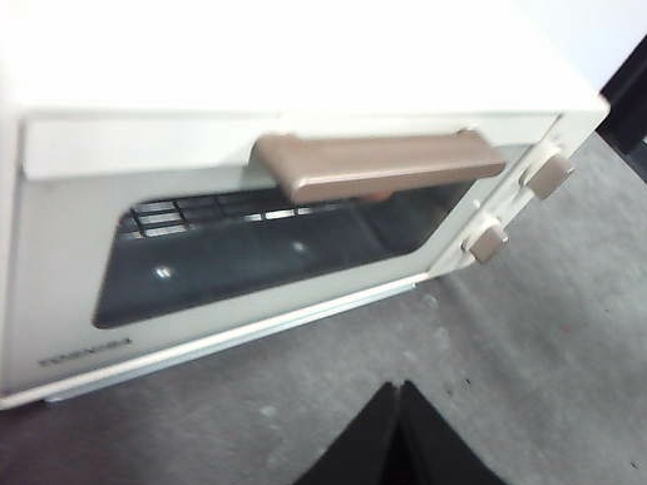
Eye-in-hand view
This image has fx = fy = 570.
Q1. What is the distance that the fingertips are from the handle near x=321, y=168? Use a full sentence.
A1. The gap between the jaw tips and the handle is about 114 mm.

